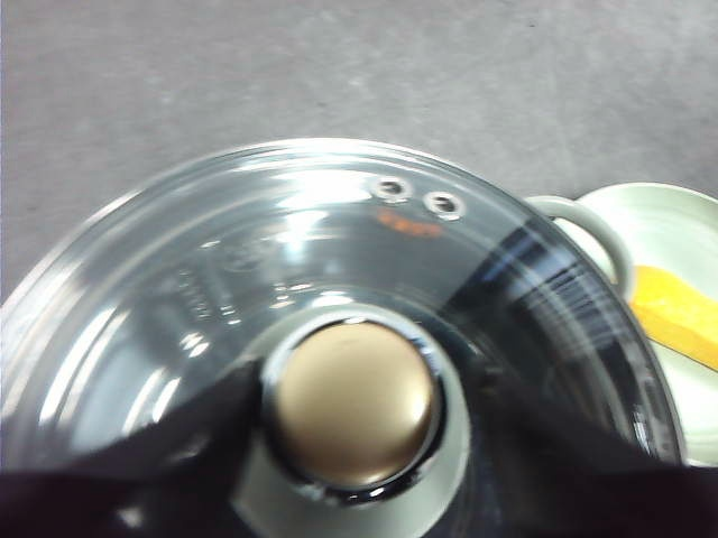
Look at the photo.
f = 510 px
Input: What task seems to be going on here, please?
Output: The gripper seems to be grasping or reaching for the lid's knob, perhaps to lift or place the lid.
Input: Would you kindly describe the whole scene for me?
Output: A clear, rounded lid with a brown-topped knob fills much of the view, seen from above over a mottled grey surface. To the right is a pale green dish or pan holding something yellow-orange, with a pale looped handle nearby. Dark, blurry shapes, probably the gripper's fingers, reach in along the bottom edge.
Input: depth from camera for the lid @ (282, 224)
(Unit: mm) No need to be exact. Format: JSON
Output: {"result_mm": 216}
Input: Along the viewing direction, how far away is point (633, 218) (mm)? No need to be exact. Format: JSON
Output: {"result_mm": 392}
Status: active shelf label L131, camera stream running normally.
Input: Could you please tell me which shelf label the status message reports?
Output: The status message reports shelf label L131.
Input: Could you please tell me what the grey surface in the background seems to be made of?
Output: It looks like concrete or a similar stone-like material, though it could be a printed covering.
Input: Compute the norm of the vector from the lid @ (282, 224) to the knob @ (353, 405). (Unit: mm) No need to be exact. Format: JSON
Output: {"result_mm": 111}
